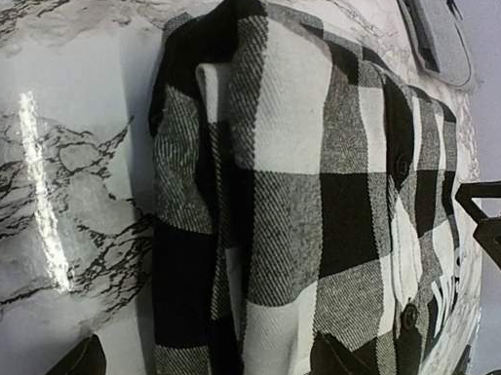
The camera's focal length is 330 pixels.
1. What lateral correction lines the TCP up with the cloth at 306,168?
Right: 2.8 cm.
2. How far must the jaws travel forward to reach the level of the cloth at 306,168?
2.3 cm.
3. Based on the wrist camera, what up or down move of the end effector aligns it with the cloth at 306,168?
Up: 5.3 cm.
